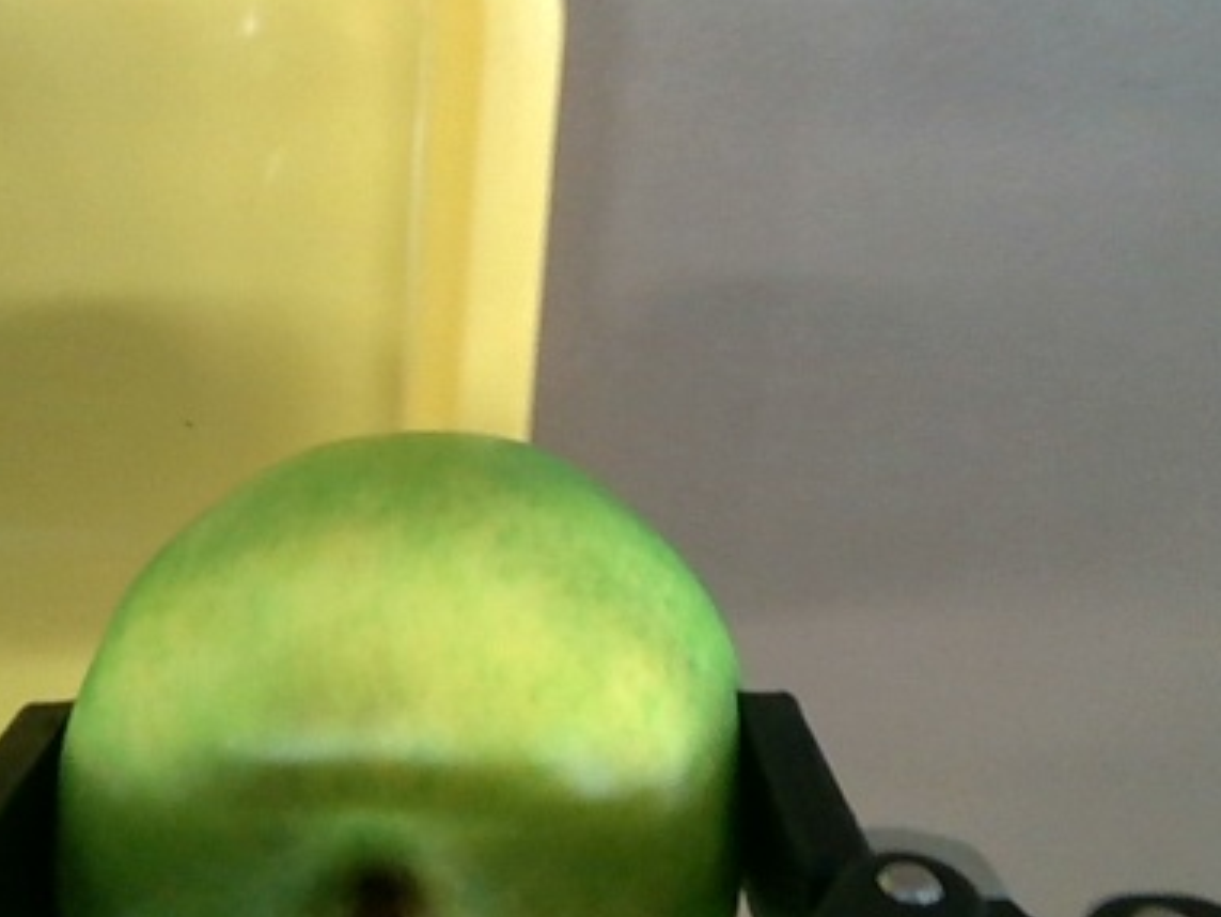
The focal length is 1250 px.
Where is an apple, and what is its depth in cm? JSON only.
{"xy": [395, 780], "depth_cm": 12.1}
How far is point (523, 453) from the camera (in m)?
0.15
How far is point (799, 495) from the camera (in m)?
0.29
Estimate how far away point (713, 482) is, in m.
0.29
